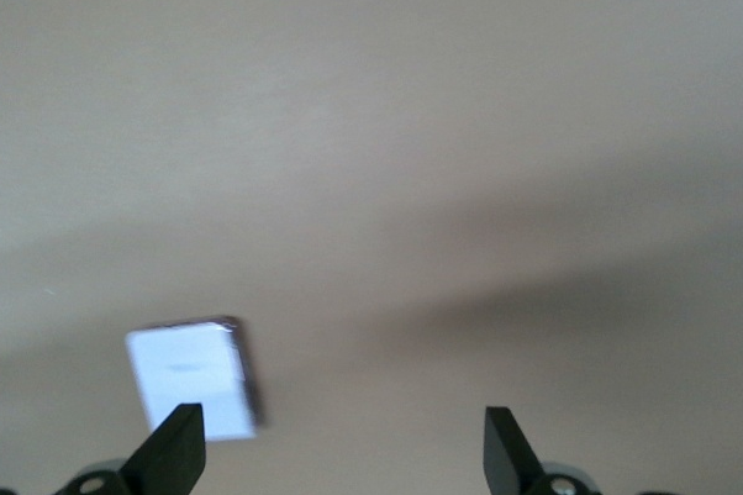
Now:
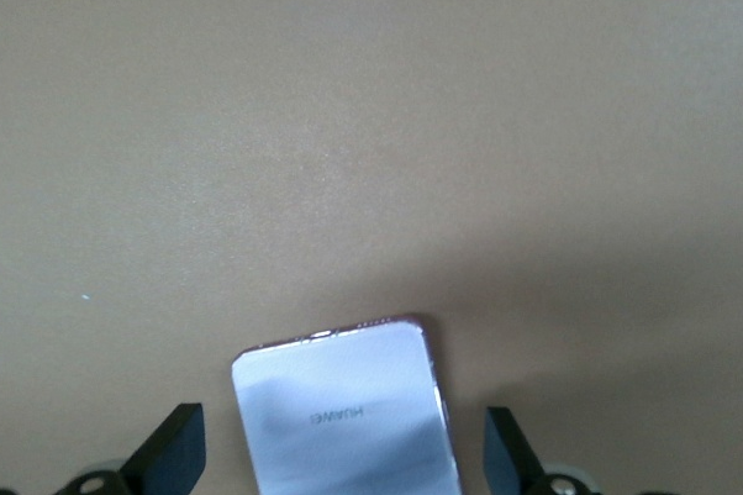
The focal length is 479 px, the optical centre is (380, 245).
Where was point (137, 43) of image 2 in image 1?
[73, 149]
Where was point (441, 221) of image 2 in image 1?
[251, 270]
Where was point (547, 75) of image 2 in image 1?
[312, 191]
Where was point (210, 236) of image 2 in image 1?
[122, 267]
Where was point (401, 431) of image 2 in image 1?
[222, 382]
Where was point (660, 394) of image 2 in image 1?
[368, 372]
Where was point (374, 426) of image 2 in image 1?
[209, 379]
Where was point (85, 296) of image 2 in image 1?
[52, 296]
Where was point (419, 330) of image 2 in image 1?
[230, 332]
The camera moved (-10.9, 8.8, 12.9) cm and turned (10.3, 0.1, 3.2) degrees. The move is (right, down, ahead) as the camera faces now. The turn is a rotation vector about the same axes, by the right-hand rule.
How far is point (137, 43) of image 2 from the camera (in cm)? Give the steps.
Same point in image 1: (73, 149)
Lens distortion: small
Without the rotation = (73, 149) rotated by (-10.3, -0.1, -3.2) degrees = (74, 253)
Parallax in y = 253 - 43 = 210 px
Pixels from centre = 253 - 245 = 8 px
Depth = (focal length · move down - pixels from centre · move ahead) / parallax = (479 · 8.8 - 8 · 12.9) / 210 = (4215.2 - 103.2) / 210 = 4112 / 210 = 19.6 cm
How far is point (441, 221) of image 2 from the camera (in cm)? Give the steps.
Same point in image 1: (251, 270)
Lens distortion: small
Without the rotation = (251, 270) rotated by (-10.3, -0.1, -3.2) degrees = (251, 366)
Parallax in x = 251 - 441 = -190 px
Pixels from centre = 251 - 380 = -129 px
Depth = (focal length · move right - pixels from centre · move ahead) / parallax = (479 · (-10.9) - (-129) · 12.9) / (-190) = (-5221.1 - (-1664.1)) / (-190) = -3557 / (-190) = 18.7 cm
